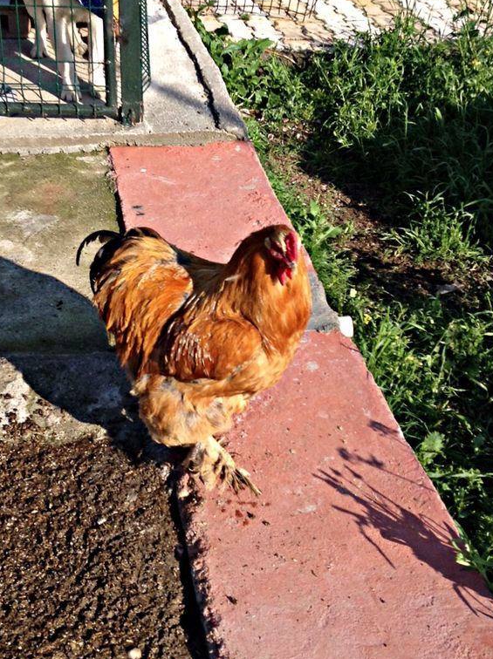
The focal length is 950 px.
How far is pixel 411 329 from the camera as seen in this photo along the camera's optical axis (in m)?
4.59

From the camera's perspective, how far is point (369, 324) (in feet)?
14.7

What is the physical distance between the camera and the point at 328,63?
702cm

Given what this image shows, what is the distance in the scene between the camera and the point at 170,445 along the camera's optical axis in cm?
334

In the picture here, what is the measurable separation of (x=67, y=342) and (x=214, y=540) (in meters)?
1.30

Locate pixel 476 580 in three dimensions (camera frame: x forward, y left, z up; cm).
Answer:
(304, -73, -79)

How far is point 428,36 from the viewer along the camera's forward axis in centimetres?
761

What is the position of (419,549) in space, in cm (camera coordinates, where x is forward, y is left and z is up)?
(313, -56, -72)

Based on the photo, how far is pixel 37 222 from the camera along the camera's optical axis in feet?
15.8

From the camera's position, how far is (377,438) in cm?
358

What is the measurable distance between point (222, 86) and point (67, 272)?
232 cm

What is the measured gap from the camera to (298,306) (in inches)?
123

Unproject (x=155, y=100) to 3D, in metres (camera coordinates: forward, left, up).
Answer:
(6.02, 0.58, 1.47)

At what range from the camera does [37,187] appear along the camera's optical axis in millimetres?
5126

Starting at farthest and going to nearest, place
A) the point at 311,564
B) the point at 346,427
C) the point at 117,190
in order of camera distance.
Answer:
1. the point at 117,190
2. the point at 346,427
3. the point at 311,564

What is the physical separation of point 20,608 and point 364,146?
4032 millimetres

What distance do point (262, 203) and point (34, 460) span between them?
217 cm

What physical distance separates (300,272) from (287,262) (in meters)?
0.14

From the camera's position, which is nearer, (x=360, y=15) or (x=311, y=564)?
(x=311, y=564)

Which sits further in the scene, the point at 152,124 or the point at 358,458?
the point at 152,124

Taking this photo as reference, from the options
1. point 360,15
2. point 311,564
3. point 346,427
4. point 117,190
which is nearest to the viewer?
point 311,564

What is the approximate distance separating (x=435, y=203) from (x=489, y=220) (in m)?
0.32
